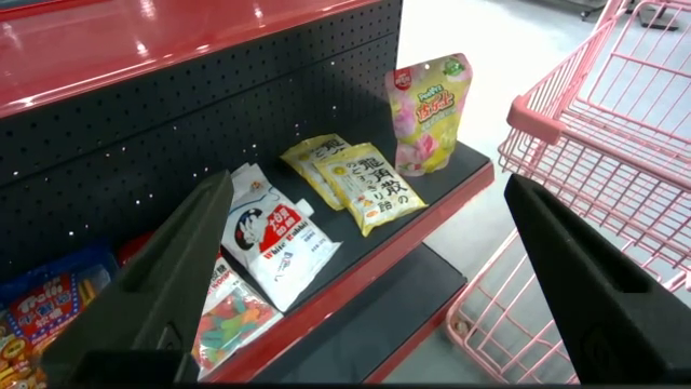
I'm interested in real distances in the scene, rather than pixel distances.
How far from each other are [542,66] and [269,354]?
2302mm

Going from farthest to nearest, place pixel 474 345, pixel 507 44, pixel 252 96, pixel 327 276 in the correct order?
pixel 507 44 > pixel 474 345 > pixel 252 96 > pixel 327 276

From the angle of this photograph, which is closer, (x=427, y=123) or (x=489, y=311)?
(x=427, y=123)

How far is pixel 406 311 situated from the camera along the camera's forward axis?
0.870 meters

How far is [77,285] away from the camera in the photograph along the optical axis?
0.480 meters

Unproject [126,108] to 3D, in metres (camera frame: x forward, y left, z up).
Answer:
(0.488, 0.302, 0.133)

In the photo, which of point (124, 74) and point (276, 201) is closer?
point (124, 74)

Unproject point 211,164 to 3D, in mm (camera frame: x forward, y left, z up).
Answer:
(617, 234, 69)

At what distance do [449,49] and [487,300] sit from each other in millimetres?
1798

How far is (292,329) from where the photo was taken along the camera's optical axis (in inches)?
19.46

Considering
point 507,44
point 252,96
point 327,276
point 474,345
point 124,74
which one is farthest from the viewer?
point 507,44

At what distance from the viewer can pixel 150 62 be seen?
0.624 ft

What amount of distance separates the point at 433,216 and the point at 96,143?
0.523 meters

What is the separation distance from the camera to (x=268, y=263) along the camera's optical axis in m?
0.508

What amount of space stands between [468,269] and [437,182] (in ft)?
1.580

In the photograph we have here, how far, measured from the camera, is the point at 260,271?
0.503 metres

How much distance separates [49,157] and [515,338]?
3.225 ft

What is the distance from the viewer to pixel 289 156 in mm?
694

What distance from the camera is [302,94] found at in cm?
67.1

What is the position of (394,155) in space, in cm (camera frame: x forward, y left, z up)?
(71.5, -9.8, 9.9)

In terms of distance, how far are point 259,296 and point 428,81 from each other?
1.424 ft

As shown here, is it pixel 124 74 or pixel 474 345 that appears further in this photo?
pixel 474 345

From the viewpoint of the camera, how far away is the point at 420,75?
59.4 centimetres
